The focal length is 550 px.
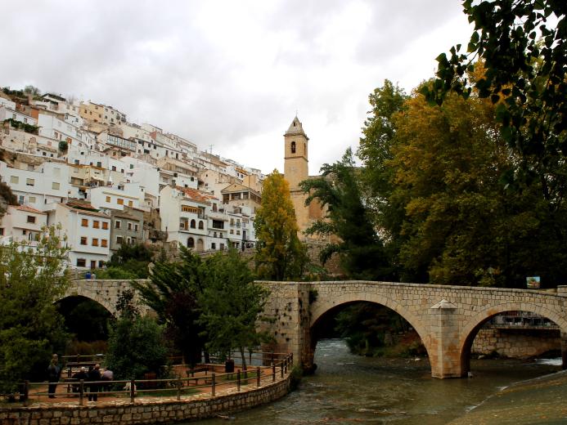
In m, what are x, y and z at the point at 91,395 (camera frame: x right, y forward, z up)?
(-4.77, 13.65, -4.56)

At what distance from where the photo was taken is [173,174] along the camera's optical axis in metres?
72.4

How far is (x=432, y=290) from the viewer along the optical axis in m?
20.4

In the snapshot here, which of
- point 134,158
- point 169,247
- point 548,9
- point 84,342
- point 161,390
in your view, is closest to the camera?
point 548,9

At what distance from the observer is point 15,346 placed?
43.0 feet

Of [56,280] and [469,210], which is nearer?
[56,280]

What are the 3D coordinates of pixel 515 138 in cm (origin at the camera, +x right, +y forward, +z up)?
(225, 537, 72)

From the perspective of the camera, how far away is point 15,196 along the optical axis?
4629 cm

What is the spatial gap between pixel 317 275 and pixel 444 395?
21091 millimetres

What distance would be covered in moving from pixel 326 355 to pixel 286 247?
6685 mm

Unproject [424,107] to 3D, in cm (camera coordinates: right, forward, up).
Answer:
(622, 2441, 464)

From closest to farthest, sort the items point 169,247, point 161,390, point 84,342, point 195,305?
point 161,390
point 195,305
point 84,342
point 169,247

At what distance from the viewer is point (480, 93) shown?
5.50m

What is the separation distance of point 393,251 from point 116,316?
14298mm

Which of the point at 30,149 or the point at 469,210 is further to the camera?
the point at 30,149

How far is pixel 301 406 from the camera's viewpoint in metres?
15.8

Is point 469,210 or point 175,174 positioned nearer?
point 469,210

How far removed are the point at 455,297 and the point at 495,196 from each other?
14.7 feet

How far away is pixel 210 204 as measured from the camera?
2279 inches

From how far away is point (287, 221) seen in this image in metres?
32.6

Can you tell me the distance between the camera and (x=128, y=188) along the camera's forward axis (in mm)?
54407

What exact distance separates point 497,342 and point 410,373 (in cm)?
699

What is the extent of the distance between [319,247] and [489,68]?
48.4 metres
